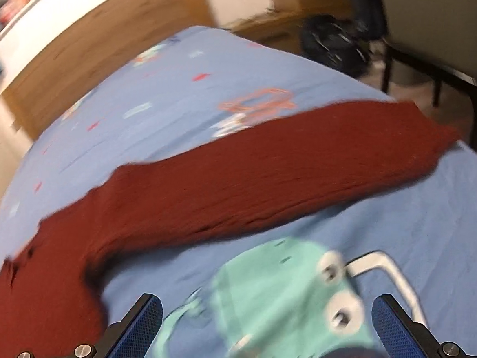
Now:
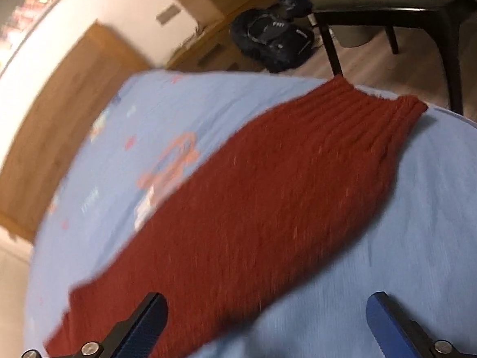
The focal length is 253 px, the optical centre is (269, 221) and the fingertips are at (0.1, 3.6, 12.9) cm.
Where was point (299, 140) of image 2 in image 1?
[387, 122]
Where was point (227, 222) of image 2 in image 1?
[331, 150]
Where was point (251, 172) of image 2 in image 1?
[350, 129]
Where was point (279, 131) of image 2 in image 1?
[372, 114]
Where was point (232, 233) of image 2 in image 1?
[336, 154]
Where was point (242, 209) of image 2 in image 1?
[344, 144]
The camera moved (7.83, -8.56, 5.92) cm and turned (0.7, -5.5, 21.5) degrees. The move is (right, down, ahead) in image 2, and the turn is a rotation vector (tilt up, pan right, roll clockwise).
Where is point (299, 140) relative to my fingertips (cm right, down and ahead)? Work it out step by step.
In image 1: (387, 122)
Lens distortion: too large to triangulate
Depth by eye ≈ 16.8 cm
Right of the camera ≈ 2.0 cm
Down from the camera ≈ -5.6 cm
From the fingertips = (right, down, depth) - fingertips = (2.0, -5.6, 16.8) - (0.1, 3.6, 12.9) = (1.9, -9.2, 3.9) cm
If I closed now, would that point be between the fingertips? no
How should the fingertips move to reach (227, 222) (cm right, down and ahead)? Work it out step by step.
In image 1: (331, 150)
Lens distortion: small
With the camera's turn undone = (331, 150) rotated by (-0.7, 5.5, -21.5) degrees = (326, 129)
Disparity in x = 326 - 227 = 99 px
Pixels from centre = 326 - 269 = 57 px
Depth = (focal length * move right - pixels from centre * move ahead) / disparity = (253 * 7.83 - 57 * 5.92) / 99 = (1980.99 - 337.44) / 99 = 1643.55 / 99 = 16.6 cm
Right of the camera = (x - centre x) * depth / focal length = (227 - 269) * 16.6 / 253 = -2.8 cm
Down from the camera = (y - centre y) * depth / focal length = (222 - 221) * 16.6 / 253 = 0.1 cm
From the fingertips = (right, down, depth) - fingertips = (-2.8, 0.1, 16.6) - (0.1, 3.6, 12.9) = (-2.9, -3.5, 3.7) cm
If I closed now, would that point be between the fingertips? no
